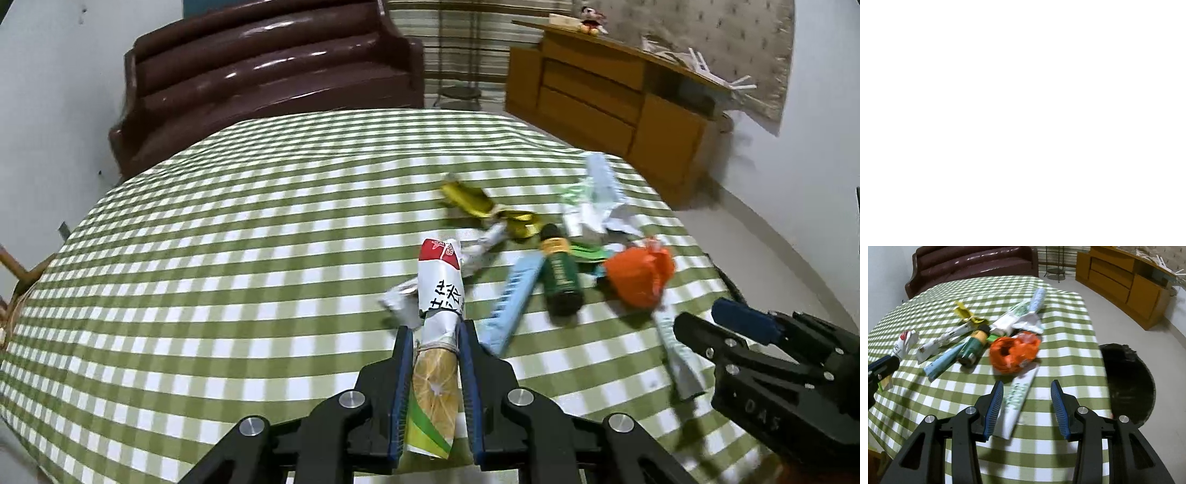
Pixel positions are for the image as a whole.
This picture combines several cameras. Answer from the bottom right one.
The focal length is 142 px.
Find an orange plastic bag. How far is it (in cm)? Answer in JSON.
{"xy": [1013, 352], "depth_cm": 14.3}
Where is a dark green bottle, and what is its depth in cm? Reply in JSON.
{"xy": [972, 347], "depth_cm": 16.6}
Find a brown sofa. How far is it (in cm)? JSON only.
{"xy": [975, 254], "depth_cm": 169.2}
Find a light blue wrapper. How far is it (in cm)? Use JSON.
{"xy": [943, 361], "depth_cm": 16.3}
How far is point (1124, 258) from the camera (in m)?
0.940
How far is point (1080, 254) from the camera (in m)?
1.550
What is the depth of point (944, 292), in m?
0.429
